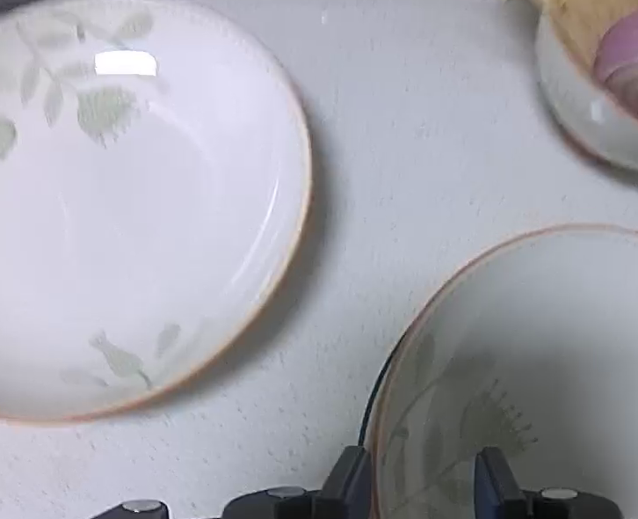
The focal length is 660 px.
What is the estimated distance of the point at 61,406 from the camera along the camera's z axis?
0.662 ft

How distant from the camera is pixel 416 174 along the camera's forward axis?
0.29 meters

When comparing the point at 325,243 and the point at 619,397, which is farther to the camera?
the point at 325,243

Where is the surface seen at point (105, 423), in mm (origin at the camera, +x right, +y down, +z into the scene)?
(-80, 58, 229)

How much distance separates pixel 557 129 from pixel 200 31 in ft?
0.59

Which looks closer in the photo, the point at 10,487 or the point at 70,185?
the point at 10,487

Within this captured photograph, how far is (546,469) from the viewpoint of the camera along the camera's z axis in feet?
0.69

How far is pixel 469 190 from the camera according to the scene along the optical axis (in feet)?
0.95

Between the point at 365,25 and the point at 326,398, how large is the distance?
0.19 metres

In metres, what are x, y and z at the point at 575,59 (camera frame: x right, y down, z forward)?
(0.102, -0.084, 0.246)

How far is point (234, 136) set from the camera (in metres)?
0.27

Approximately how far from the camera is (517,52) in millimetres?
333

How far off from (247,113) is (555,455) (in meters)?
0.18

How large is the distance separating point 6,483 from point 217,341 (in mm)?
100

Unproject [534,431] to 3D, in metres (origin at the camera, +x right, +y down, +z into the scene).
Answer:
(0.073, 0.058, 0.210)

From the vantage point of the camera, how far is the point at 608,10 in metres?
0.24

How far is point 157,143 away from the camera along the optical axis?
0.903 feet

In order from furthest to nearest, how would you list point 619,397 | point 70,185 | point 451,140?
point 451,140
point 70,185
point 619,397

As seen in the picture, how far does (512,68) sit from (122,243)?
0.21 metres

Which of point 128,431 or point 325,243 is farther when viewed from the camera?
point 325,243

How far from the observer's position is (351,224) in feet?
0.90

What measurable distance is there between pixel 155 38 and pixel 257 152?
3.07 inches

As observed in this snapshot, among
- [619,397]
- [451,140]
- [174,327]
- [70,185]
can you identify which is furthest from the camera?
[451,140]
